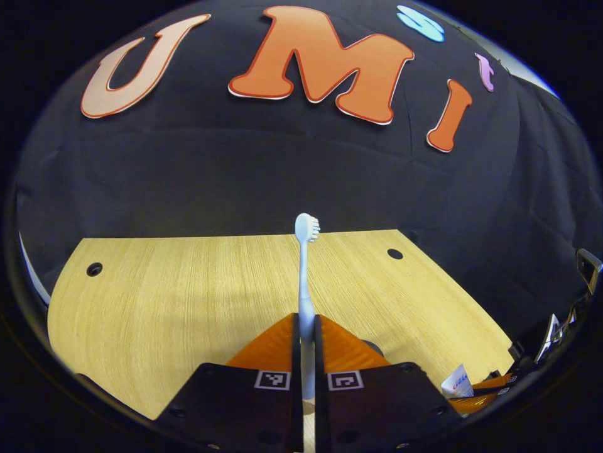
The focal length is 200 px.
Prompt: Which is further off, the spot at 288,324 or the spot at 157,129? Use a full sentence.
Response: In terms of distance to the camera, between the spot at 288,324 and the spot at 157,129 the larger belongs to the spot at 157,129.

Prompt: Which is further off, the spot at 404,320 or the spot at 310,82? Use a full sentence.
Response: In terms of distance to the camera, between the spot at 404,320 and the spot at 310,82 the larger belongs to the spot at 404,320.

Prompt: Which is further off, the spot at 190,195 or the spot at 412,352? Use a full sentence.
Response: In terms of distance to the camera, between the spot at 190,195 and the spot at 412,352 the larger belongs to the spot at 190,195.

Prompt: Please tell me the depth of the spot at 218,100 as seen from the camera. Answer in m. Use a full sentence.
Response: The camera sees the spot at 218,100 at a depth of 0.278 m.

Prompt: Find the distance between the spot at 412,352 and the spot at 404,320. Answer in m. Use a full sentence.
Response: The actual distance between the spot at 412,352 and the spot at 404,320 is close to 0.087 m.

